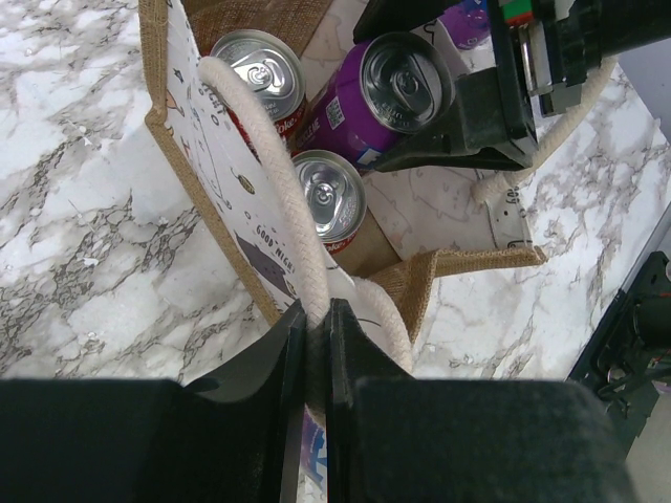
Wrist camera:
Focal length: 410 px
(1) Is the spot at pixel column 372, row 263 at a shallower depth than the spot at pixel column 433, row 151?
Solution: Nope.
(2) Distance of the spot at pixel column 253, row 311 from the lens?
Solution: Roughly 32.3 cm.
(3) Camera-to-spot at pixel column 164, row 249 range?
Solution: Roughly 30.3 cm.
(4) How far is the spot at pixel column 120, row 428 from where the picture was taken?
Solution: Roughly 3.1 cm.
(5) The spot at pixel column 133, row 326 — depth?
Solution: Roughly 28.8 cm.
